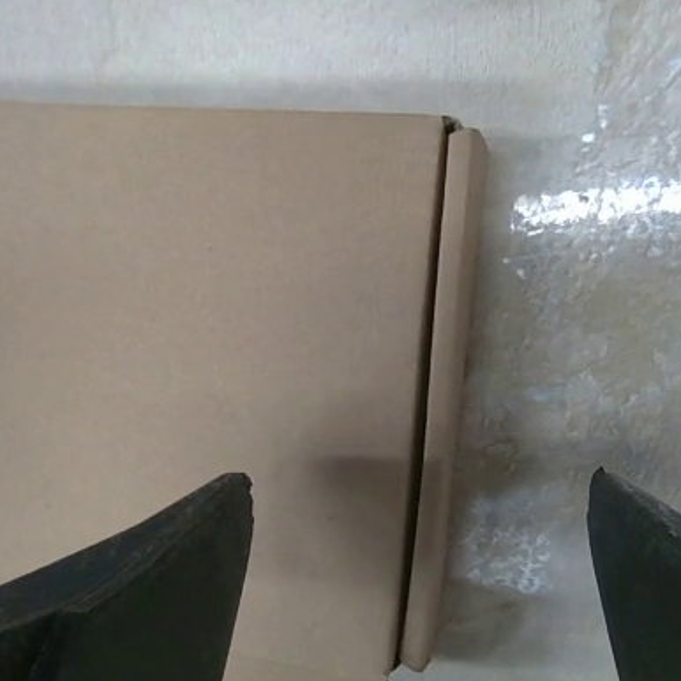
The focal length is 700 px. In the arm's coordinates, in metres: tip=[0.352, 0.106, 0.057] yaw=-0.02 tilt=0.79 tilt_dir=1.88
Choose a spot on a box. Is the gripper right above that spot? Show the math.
Box: at (113, 306)
Going straight down, the gripper lands at: (433, 471)
Gap right in the image ≈ -0.081 m
Gap up in the image ≈ 0.037 m
Image right, in the arm's axes = (cos(yaw), sin(yaw)) = (cos(-0.02), sin(-0.02)) = (1.000, -0.020)
Image up, in the arm's axes = (-sin(yaw), cos(yaw)) = (0.020, 1.000)
Move = gap right × image right + gap up × image up = -0.081 × (1.000, -0.020) + 0.037 × (0.020, 1.000) = (-0.080, 0.039) m
New position = tip + move = (0.352, 0.106) + (-0.080, 0.039) = (0.272, 0.145) m
Length of the move = √((-0.080)² + 0.039²) = 0.089 m
Lined up (within 0.02 m)? 0.089 ≥ 0.02, so no
